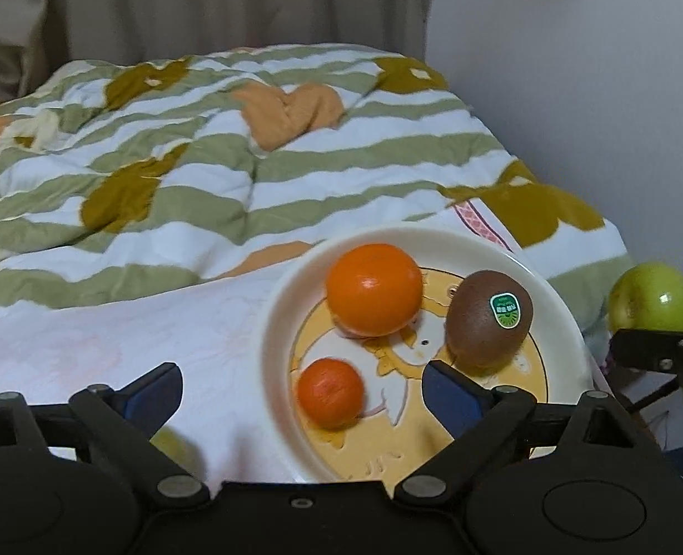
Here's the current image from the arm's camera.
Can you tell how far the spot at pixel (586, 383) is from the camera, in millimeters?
The camera is 209 mm from the spot at pixel (586, 383).

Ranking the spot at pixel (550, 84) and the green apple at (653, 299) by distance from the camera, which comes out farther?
The spot at pixel (550, 84) is further.

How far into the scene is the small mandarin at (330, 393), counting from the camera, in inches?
The small mandarin at (330, 393) sits about 7.9 in away.

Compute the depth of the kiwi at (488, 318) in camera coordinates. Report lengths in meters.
Estimated at 0.223 m.

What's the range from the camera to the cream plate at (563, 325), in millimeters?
Roughly 240 mm from the viewpoint.

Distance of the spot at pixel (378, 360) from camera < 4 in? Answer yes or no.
no

